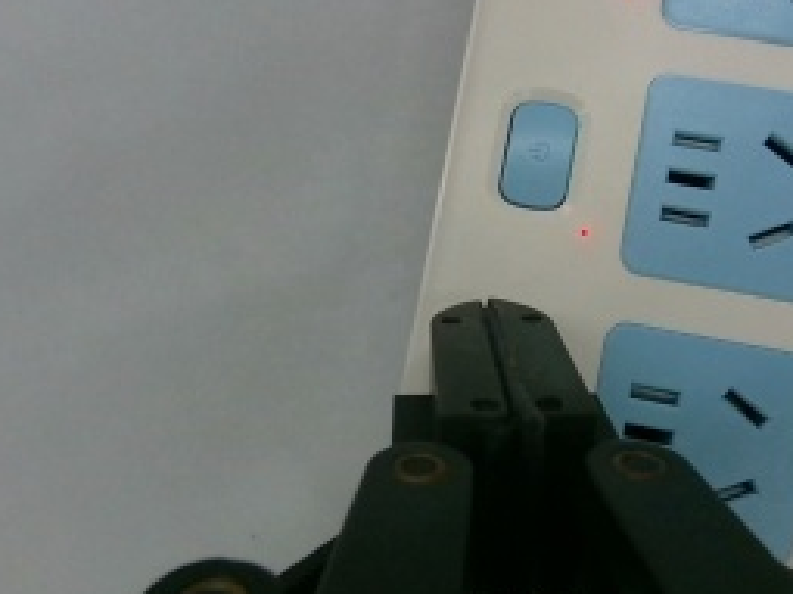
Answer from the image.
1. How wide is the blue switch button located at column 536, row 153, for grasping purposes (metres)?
0.011m wide.
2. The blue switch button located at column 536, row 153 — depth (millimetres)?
Estimated at 113mm.
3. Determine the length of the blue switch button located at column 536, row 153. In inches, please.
Best guess, 0.7in.
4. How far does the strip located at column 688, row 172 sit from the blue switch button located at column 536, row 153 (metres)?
0.025m
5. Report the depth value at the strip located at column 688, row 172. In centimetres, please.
Close to 11.1cm.
